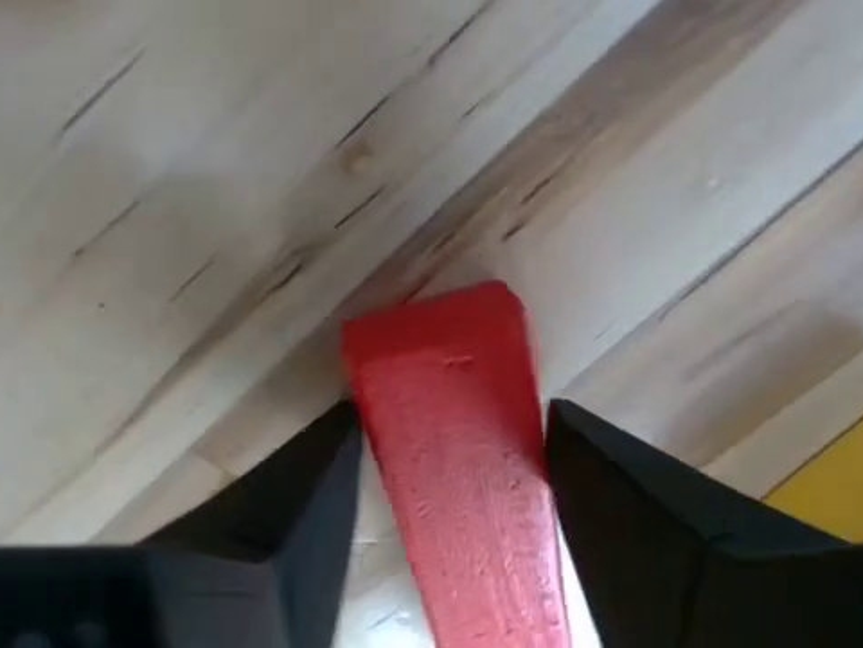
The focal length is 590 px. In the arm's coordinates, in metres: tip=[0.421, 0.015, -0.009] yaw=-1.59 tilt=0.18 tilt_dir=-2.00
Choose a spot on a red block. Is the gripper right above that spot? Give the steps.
Red block: at (444, 414)
Spot straight below the gripper: (461, 426)
Error right in the image: about -0.007 m
Error up in the image: about 0.012 m
Image right, in the arm's axes = (cos(yaw), sin(yaw)) = (cos(-1.59), sin(-1.59)) = (-0.019, -1.000)
Image up, in the arm's axes = (-sin(yaw), cos(yaw)) = (1.000, -0.019)
Move = error right * image right + error up * image up = -0.007 * (-0.019, -1.000) + 0.012 * (1.000, -0.019) = (0.012, 0.007) m
Target = tip + move = (0.421, 0.015) + (0.012, 0.007) = (0.433, 0.022) m
Distance to move = sqrt(0.012^2 + 0.007^2) = 0.014 m
Lined up (within 0.02 m)? 0.014 < 0.02, so yes
